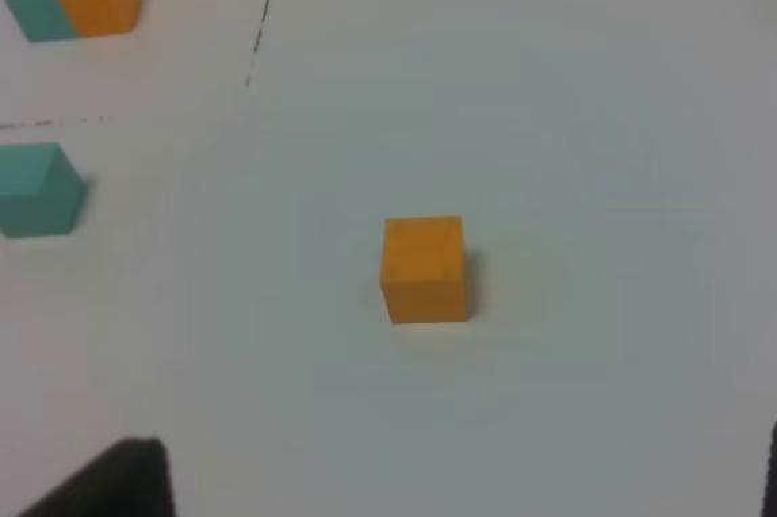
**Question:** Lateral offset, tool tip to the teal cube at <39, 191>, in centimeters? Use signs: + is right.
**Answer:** -22.3

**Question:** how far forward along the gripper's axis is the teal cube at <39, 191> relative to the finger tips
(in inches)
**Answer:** 13.6

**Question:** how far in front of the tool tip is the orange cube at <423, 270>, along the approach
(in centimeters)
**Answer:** 27.3

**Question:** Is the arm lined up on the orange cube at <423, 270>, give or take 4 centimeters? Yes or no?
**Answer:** No.

